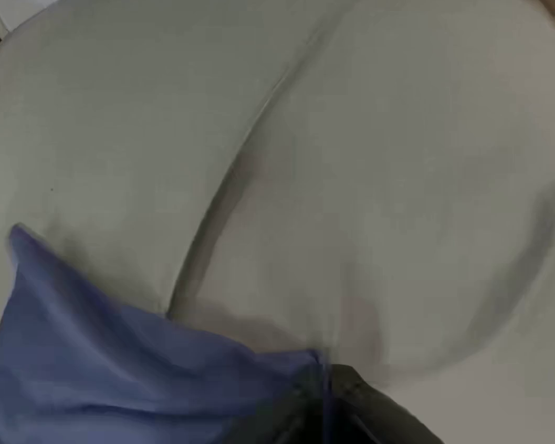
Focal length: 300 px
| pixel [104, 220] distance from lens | 15.0 centimetres |
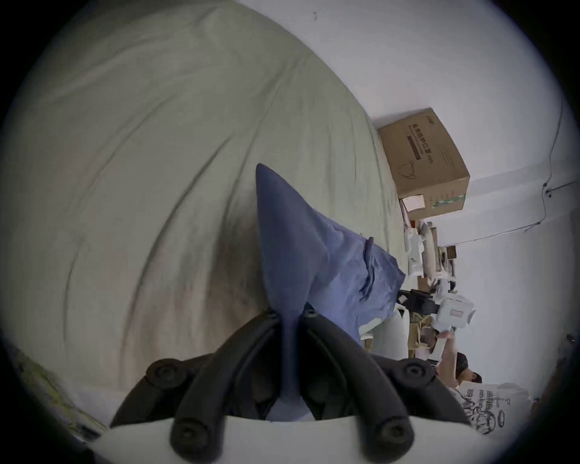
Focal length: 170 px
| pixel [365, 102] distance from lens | 80.3 centimetres |
